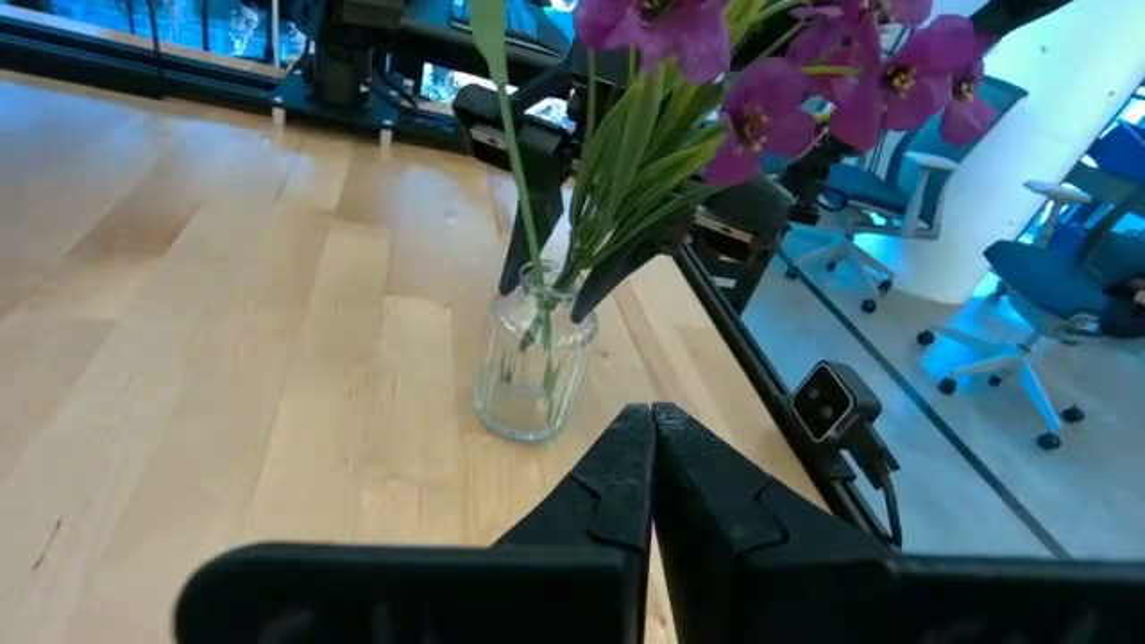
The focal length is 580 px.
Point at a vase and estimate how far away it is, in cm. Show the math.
Position in the image: (539, 346)
Endpoints: (486, 338), (585, 367)
Size in the image = sqrt((585 - 486)**2 + (367 - 338)**2) = 103 px
Actual size ~ 5.7 cm
Distance = focal length * actual size / size in the image = 580 * 5.7 / 103 = 32.1 cm
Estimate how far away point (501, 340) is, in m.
0.31
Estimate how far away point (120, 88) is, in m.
0.56
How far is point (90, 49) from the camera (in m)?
0.56
